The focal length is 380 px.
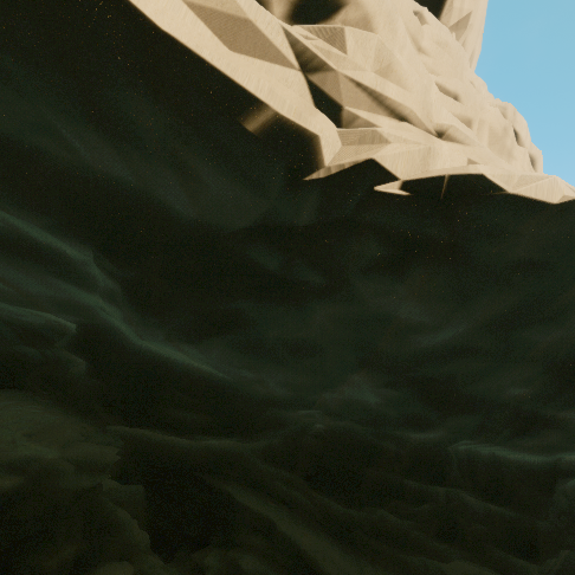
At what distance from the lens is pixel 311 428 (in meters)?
11.3

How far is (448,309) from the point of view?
17.6ft

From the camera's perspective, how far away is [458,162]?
4.79 m

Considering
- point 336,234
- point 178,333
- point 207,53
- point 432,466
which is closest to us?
point 207,53

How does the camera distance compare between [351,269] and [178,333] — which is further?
[178,333]

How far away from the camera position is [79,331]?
8.42 meters

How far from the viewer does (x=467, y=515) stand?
10.4m

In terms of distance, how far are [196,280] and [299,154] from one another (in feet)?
7.58

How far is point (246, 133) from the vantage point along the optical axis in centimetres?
414

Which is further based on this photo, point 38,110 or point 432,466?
point 432,466

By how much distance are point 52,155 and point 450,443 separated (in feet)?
29.7

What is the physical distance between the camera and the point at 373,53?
5076 millimetres

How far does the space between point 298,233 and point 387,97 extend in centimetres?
233

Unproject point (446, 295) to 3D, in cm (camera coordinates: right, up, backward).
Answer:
(209, -8, -511)

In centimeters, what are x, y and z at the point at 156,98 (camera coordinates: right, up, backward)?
(-137, 198, -378)

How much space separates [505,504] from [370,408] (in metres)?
4.01

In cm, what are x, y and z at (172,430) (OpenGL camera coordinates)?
(-293, -357, -974)

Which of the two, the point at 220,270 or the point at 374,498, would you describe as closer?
the point at 220,270

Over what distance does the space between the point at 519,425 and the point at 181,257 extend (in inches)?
294

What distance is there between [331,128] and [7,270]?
5.94m

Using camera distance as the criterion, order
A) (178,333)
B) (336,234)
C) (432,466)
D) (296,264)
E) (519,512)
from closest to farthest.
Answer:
(336,234) < (296,264) < (178,333) < (432,466) < (519,512)

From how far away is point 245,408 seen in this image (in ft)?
31.4

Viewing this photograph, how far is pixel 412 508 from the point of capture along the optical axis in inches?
424
